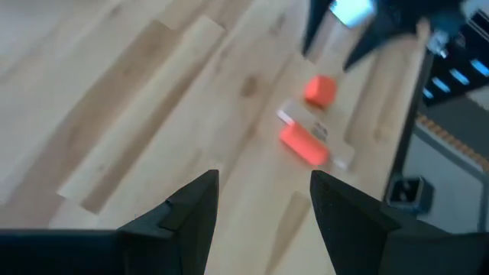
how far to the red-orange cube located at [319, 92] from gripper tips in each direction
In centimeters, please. 9 centimetres right, then 0 centimetres up, then 24 centimetres forward.
